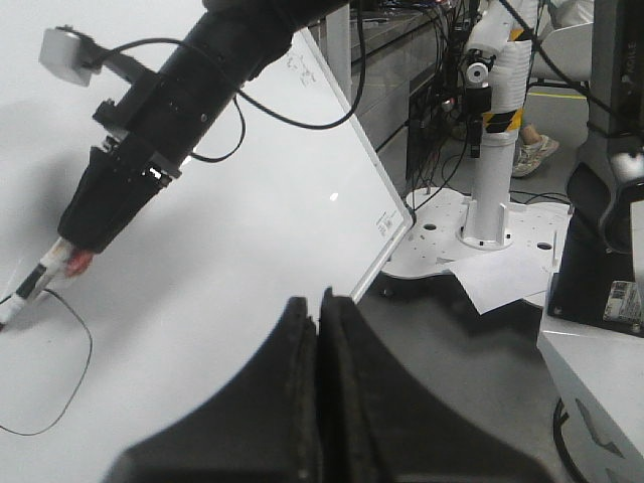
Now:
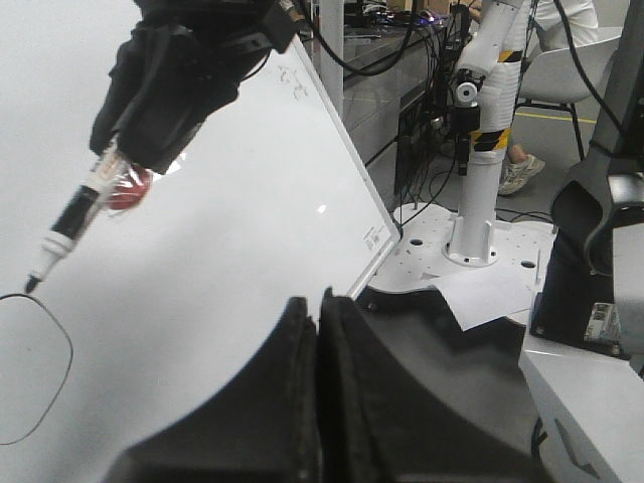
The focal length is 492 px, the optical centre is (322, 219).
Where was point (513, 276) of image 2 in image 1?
[529, 258]
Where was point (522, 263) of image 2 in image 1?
[538, 244]
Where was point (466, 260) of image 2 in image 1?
[481, 243]
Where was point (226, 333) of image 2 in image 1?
[243, 322]
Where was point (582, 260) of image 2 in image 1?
[597, 238]
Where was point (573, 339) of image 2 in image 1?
[591, 319]
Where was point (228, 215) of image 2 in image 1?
[240, 205]
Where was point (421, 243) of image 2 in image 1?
[434, 227]
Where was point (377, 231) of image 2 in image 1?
[390, 216]
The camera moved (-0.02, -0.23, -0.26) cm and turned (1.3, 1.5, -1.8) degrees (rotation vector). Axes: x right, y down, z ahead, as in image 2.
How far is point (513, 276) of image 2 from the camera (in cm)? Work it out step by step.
In image 1: (529, 258)
Lens distortion: small
With the camera's turn undone = (529, 258) rotated by (-1.3, -1.5, 1.8) degrees = (513, 275)
Parallax in y = 275 - 276 = -1 px, too small to triangulate
Estimated depth ~ 207.9 cm
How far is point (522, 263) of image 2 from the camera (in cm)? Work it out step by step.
In image 1: (538, 244)
Lens distortion: small
With the camera's turn undone = (538, 244) rotated by (-1.3, -1.5, 1.8) degrees = (522, 261)
Parallax in y = 261 - 263 = -2 px, too small to triangulate
Estimated depth ~ 216.5 cm
